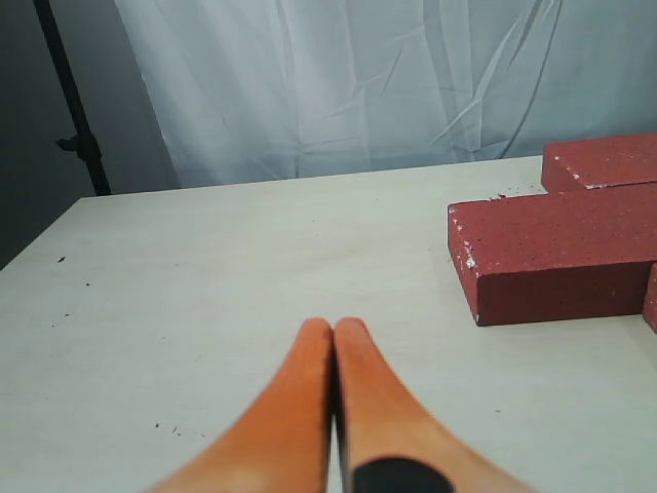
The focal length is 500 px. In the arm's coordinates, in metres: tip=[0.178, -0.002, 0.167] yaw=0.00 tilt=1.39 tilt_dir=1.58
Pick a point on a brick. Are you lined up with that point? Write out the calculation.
Brick: at (552, 256)
Where the gripper would land, going straight down: below the image
Offset right in the image ≈ 0.160 m
Offset up in the image ≈ 0.230 m
Image right, in the arm's axes = (cos(yaw), sin(yaw)) = (cos(0.00), sin(0.00)) = (1.000, 0.000)
Image up, in the arm's axes = (-sin(yaw), cos(yaw)) = (0.000, 1.000)
Move = offset right * image right + offset up * image up = 0.160 * (1.000, 0.000) + 0.230 * (0.000, 1.000) = (0.160, 0.230) m
New position = tip + move = (0.178, -0.002) + (0.160, 0.230) = (0.338, 0.228) m
Length of the move = sqrt(0.160^2 + 0.230^2) = 0.280 m
Lined up (within 0.02 m)? 0.280 >= 0.02, so no
